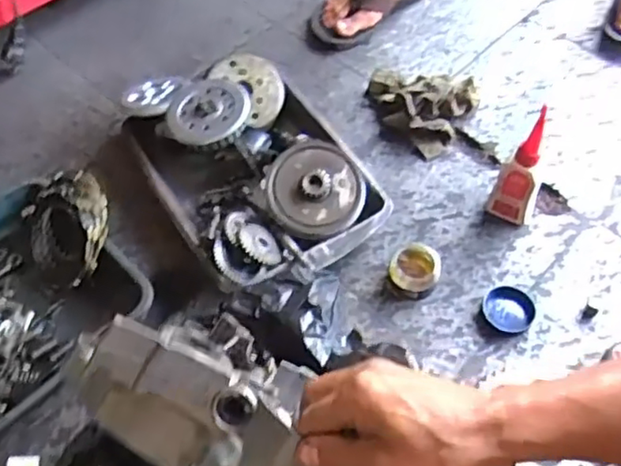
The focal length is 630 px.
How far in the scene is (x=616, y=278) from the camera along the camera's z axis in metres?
0.781

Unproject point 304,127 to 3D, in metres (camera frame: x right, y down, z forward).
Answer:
(-0.008, -0.150, 0.904)

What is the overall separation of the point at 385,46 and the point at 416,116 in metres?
0.198

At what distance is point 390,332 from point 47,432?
398mm

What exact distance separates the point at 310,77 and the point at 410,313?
0.421 metres

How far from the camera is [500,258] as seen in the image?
0.802 metres

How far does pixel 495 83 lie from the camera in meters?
0.972

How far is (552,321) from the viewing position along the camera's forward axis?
2.463 feet

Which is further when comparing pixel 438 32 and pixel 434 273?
pixel 438 32

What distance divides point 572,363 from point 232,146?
48.7 centimetres

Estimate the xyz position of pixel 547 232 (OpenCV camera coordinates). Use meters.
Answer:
(0.307, -0.001, 0.822)

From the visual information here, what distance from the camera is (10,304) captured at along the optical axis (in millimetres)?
756

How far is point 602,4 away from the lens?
1075 mm

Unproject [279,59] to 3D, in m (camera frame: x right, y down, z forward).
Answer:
(-0.050, -0.280, 1.022)

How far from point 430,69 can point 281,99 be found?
259mm

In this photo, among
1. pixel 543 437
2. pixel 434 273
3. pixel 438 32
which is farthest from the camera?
pixel 438 32

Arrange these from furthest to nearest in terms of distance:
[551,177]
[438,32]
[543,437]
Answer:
[438,32] → [551,177] → [543,437]

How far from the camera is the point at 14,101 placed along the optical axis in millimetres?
942

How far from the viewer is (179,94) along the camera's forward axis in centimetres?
85.9

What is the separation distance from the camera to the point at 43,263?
31.45 inches

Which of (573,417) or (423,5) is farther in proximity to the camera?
(423,5)

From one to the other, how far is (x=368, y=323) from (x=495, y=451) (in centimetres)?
39.8

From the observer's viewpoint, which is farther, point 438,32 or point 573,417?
point 438,32
